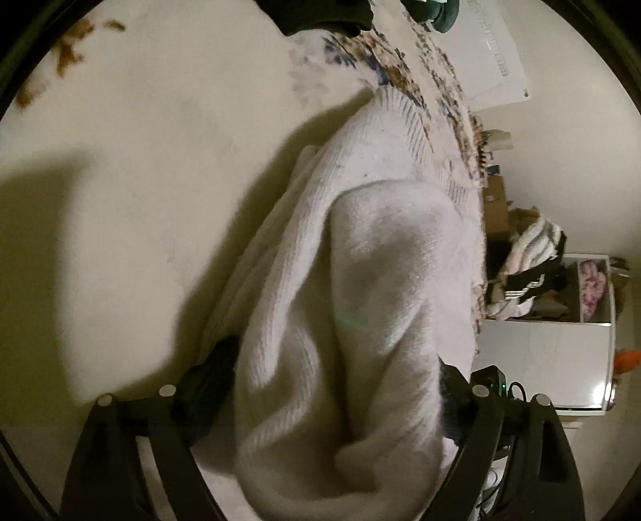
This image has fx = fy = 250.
**the cream bedspread seen at 140,180 further than 0.096 metres from cam
Yes or no?**
No.

**Point 513,136 vs point 189,350: how much deeper into the scene is the first? Give it in m.**
Around 1.038 metres.

**Order point 322,81 and point 145,172 by distance to the camera: which is closest?**
Point 145,172.

**Of the two, point 254,255 and point 499,288, which is closest to the camera?**
Point 254,255.

**What's the camera depth reading for point 514,263? Give it in m.**
Around 1.269 metres.

**What distance separates the cream bedspread seen at 140,180 from point 514,263? Give it in m.**
Around 1.804 metres.

